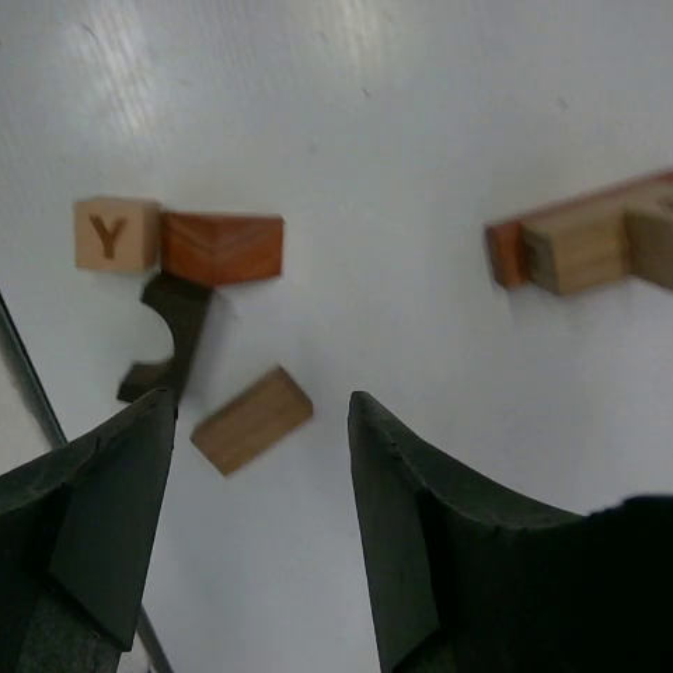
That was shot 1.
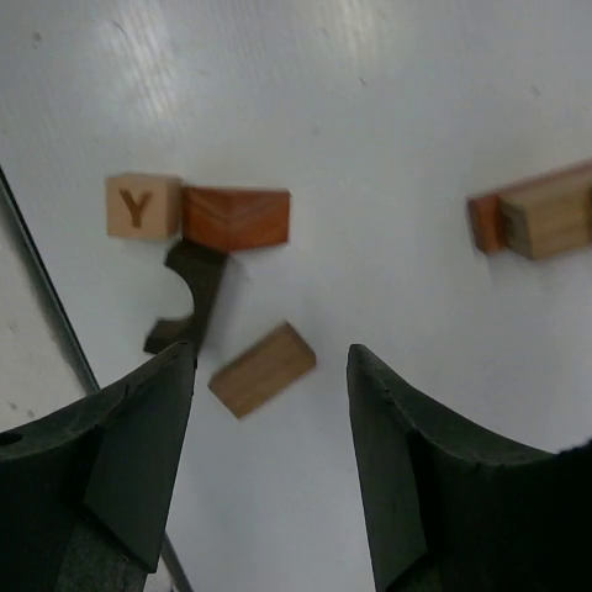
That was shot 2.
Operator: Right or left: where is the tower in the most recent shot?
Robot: Right
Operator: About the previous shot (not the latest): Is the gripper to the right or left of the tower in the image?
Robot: Left
